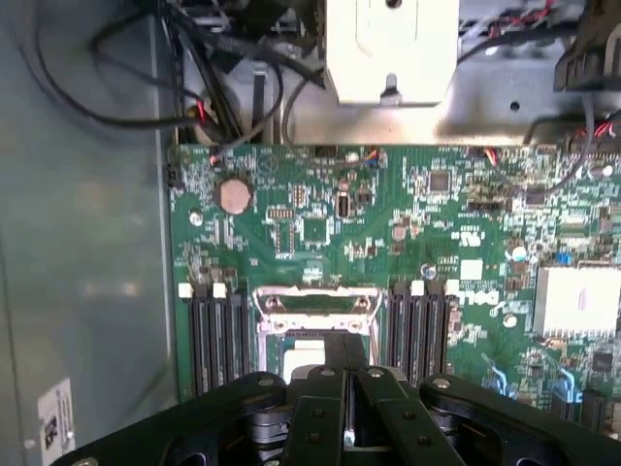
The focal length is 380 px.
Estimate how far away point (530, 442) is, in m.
0.081
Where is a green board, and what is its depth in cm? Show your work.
Pixel: (432, 216)
Endpoints: (174, 277), (537, 277)
Size in pixels = 537 − 174 = 363 px
Physical size ≈ 22.4 cm
Depth = focal length × physical size / size in pixels = 380 × 22.4 / 363 = 23.4 cm
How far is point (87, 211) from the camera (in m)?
0.154
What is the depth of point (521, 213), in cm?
22.7
